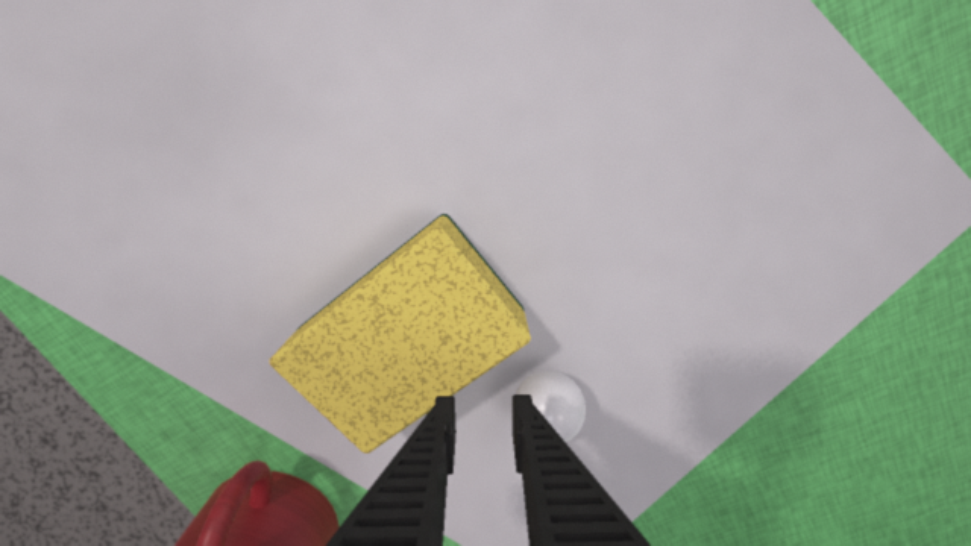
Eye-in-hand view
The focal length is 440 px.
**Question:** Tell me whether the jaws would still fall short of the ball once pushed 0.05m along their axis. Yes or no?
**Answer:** No

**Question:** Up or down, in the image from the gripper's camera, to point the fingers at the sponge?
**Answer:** up

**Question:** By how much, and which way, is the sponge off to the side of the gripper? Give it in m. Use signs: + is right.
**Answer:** -0.033

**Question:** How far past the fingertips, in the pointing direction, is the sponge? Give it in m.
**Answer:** 0.025

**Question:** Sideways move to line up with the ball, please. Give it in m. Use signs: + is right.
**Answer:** 0.034

